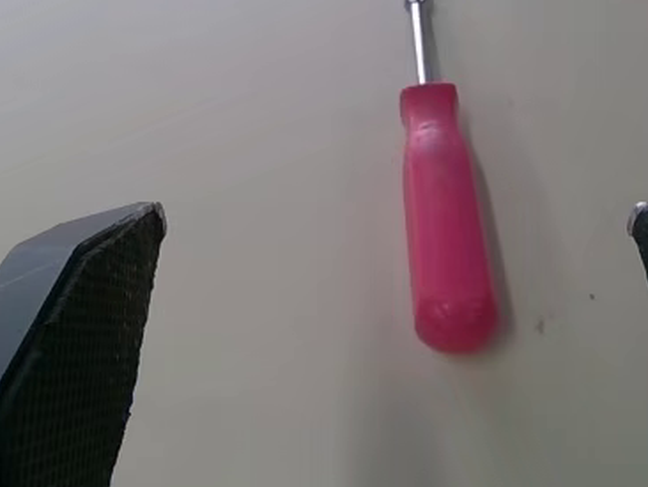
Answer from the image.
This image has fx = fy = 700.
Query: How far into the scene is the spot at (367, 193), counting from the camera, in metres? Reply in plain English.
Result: The spot at (367, 193) appears at a camera distance of 0.207 metres.
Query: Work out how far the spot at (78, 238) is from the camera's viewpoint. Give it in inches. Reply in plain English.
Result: The spot at (78, 238) is at a depth of 3.2 inches.
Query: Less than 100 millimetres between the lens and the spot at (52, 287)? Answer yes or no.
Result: yes
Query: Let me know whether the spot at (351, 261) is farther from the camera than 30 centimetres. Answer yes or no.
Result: no
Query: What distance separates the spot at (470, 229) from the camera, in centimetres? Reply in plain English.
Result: The spot at (470, 229) has a depth from the camera of 17.4 centimetres.
